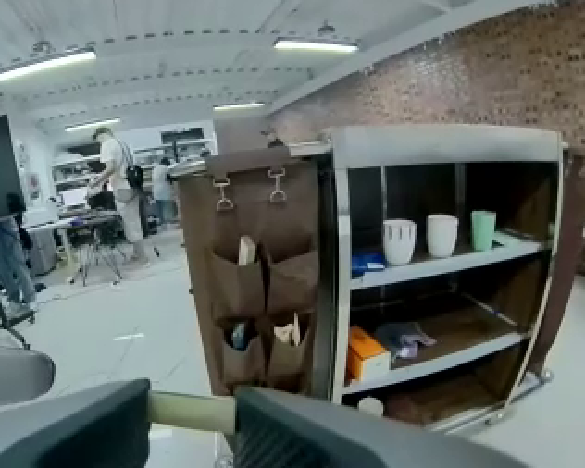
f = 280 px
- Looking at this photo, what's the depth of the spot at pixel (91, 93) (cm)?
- Approximately 334.9 cm.
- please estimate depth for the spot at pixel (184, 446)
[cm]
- The spot at pixel (184, 446) sits about 78.9 cm away.
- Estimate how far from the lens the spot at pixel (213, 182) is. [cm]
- It's about 47.8 cm away.
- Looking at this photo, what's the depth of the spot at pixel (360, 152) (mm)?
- I'd estimate 530 mm.
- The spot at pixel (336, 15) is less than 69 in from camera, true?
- No.
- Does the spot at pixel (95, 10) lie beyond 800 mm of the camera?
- Yes.
